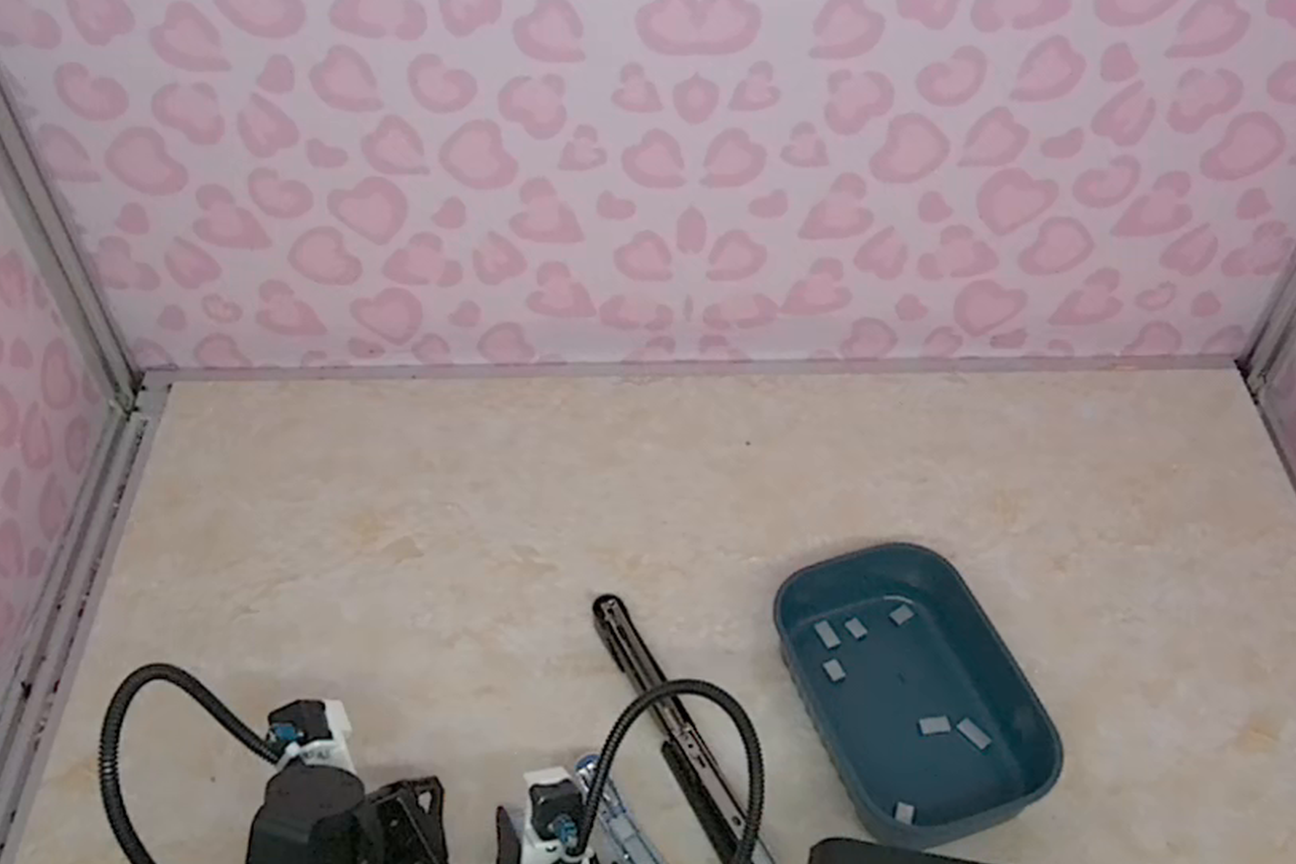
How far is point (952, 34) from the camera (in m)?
0.994
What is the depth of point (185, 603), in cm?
106.2
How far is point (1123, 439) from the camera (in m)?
1.189
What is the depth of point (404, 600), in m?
1.065
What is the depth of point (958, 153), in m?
1.078
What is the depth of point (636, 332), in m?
1.237
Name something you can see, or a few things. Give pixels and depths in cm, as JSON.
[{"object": "teal plastic tray", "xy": [888, 622], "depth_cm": 103.1}]
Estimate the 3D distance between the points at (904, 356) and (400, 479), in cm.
53.8
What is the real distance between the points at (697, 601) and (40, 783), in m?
0.560
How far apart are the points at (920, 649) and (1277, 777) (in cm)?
28.9
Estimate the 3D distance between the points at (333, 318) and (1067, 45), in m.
0.732
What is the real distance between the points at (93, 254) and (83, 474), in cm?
22.4
